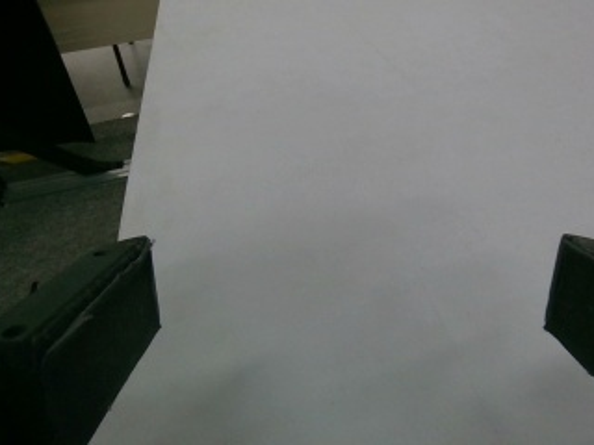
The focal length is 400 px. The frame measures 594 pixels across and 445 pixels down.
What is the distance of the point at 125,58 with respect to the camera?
5.594 ft

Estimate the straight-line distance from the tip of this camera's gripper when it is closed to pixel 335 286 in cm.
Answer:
3.7

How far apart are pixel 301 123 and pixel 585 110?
15.0 centimetres

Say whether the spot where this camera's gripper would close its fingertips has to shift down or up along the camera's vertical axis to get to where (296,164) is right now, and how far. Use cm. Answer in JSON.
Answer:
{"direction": "up", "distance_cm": 3.5}

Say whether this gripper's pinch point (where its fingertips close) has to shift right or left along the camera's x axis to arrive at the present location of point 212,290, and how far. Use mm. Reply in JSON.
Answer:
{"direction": "left", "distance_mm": 45}

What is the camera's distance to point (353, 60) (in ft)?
0.831

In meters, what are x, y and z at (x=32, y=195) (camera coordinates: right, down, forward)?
(-0.796, -0.082, 1.238)

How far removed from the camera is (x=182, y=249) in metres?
0.163

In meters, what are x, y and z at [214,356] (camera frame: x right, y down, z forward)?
(-0.027, 0.044, 0.133)

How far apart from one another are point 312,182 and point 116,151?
1.305 metres

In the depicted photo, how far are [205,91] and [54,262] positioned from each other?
1033 mm

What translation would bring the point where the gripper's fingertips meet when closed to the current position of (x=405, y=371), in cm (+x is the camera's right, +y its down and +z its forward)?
(2.0, 3.9, 1.2)

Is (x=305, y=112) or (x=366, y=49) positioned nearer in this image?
(x=305, y=112)

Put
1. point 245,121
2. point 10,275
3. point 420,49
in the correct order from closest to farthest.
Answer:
point 245,121 < point 420,49 < point 10,275

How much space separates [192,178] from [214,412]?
0.349ft

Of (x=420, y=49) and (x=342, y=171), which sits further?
(x=420, y=49)

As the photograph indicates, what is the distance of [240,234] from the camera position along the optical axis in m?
0.166

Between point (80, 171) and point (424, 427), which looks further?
point (80, 171)

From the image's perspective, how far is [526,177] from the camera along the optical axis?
17.6 centimetres

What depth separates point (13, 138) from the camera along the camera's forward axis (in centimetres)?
106.5

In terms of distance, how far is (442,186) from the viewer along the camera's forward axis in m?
0.176

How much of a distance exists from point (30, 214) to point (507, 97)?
1.324 meters

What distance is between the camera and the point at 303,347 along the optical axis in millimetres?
132

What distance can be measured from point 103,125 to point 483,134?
4.834ft

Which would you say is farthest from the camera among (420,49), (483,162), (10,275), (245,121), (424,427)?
(10,275)

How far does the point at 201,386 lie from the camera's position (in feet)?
0.415

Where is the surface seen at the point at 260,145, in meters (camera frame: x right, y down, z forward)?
(-0.018, -0.039, 0.203)
